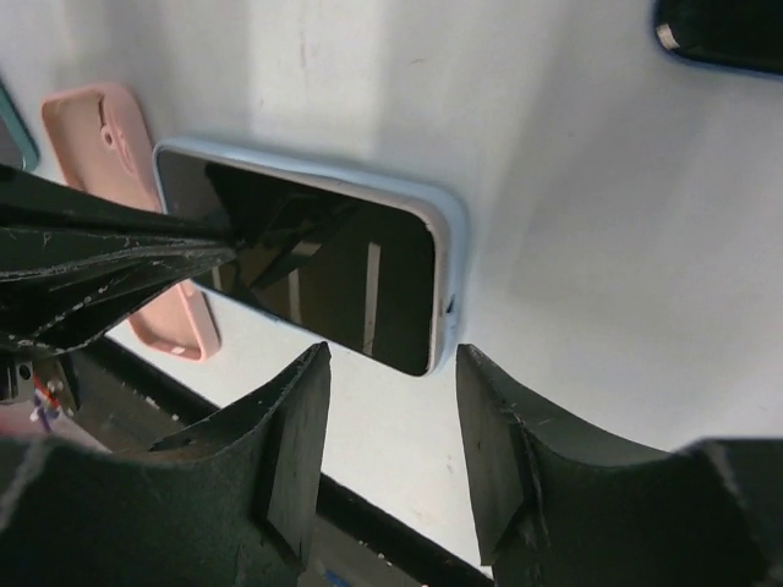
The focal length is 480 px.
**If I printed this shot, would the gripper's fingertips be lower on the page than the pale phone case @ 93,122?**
Yes.

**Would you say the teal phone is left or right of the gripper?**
Left!

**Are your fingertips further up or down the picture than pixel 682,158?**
In the picture, the fingertips appear further down.

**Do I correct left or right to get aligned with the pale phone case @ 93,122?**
Pretty sure it's left.

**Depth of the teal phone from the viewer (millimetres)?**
It's roughly 279 mm from the lens.

